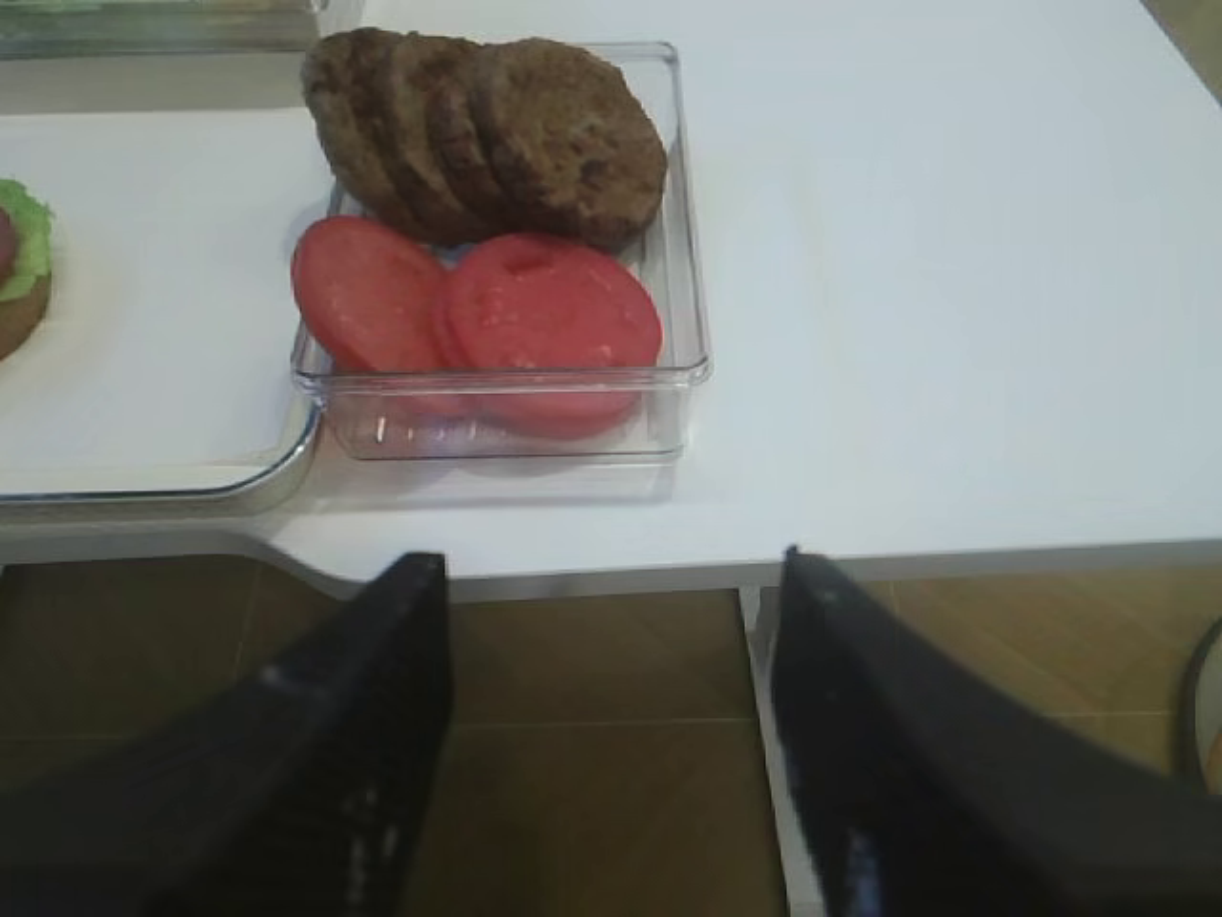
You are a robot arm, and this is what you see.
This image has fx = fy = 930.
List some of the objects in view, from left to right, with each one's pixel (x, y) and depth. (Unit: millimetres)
- red tomato slice: [8, 235], 358 mm
- brown burger patty: [20, 318], 353 mm
- white tray: [157, 367], 354 mm
- brown burger patty: [338, 75], 347 mm
- red tomato slice: [365, 291], 309 mm
- brown burger patty: [419, 65], 364 mm
- clear plastic container: [447, 415], 310 mm
- brown burger patty: [453, 134], 347 mm
- red tomato slice: [518, 300], 334 mm
- brown burger patty: [566, 138], 368 mm

